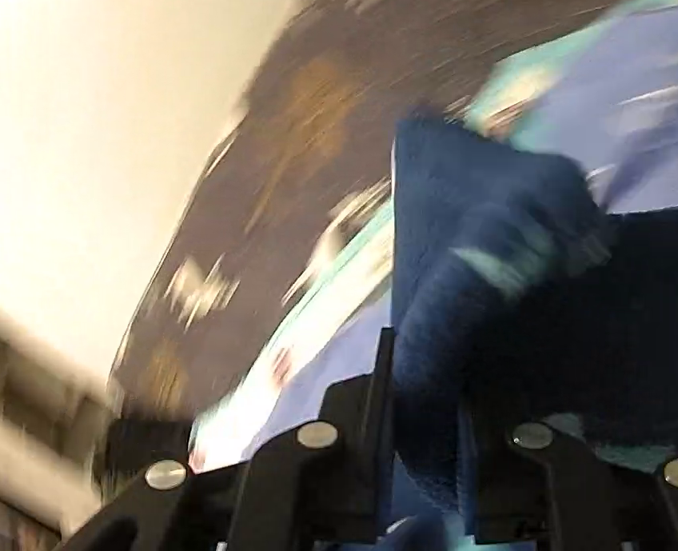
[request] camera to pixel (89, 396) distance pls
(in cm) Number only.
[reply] 384.2
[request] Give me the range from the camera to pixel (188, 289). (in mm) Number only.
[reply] 1381
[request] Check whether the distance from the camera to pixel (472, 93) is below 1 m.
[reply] yes
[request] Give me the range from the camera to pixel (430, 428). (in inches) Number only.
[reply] 4.1
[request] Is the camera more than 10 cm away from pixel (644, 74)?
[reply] yes
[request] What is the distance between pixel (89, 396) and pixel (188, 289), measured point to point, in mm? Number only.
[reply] 3222
